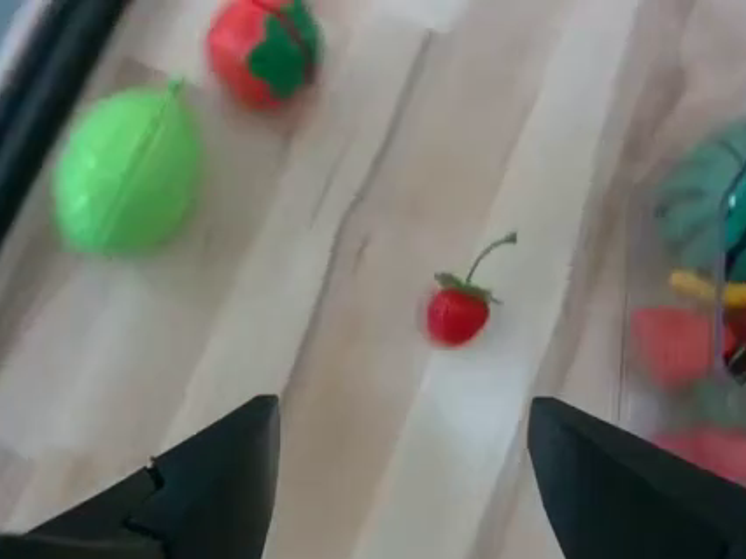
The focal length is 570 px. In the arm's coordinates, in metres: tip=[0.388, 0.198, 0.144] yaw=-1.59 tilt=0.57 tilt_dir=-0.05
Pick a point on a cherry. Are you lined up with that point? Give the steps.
Cherry: at (456, 314)
Going straight down, the gripper lands at: (376, 434)
Error right in the image: about 0.031 m
Error up in the image: about 0.046 m
Image right, in the arm's axes = (cos(yaw), sin(yaw)) = (cos(-1.59), sin(-1.59)) = (-0.019, -1.000)
Image up, in the arm's axes = (-sin(yaw), cos(yaw)) = (1.000, -0.019)
Move = error right * image right + error up * image up = 0.031 * (-0.019, -1.000) + 0.046 * (1.000, -0.019) = (0.045, -0.032) m
New position = tip + move = (0.388, 0.198) + (0.045, -0.032) = (0.433, 0.166) m
Length of the move = sqrt(0.045^2 + (-0.032)^2) = 0.055 m
Lined up (within 0.02 m)? 0.055 >= 0.02, so no
